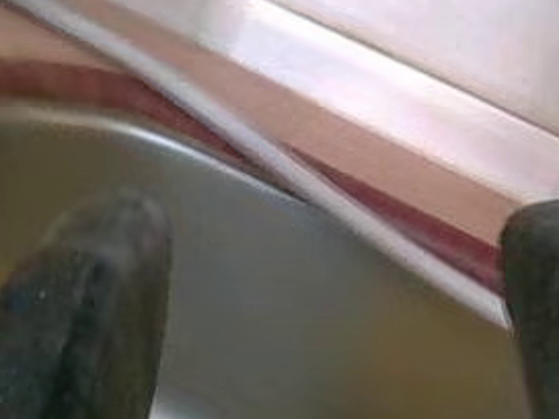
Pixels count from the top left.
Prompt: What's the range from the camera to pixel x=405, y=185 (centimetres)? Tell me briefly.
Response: The range from the camera to pixel x=405, y=185 is 35.8 cm.

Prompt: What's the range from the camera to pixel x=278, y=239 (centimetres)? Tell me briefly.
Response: The range from the camera to pixel x=278, y=239 is 33.2 cm.

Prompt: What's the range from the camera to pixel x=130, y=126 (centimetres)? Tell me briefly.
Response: The range from the camera to pixel x=130, y=126 is 33.4 cm.

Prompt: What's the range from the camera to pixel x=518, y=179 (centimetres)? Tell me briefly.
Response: The range from the camera to pixel x=518, y=179 is 38.5 cm.

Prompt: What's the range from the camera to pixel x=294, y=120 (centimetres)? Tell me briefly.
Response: The range from the camera to pixel x=294, y=120 is 37.8 cm.

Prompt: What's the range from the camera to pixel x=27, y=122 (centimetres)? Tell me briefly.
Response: The range from the camera to pixel x=27, y=122 is 31.2 cm.

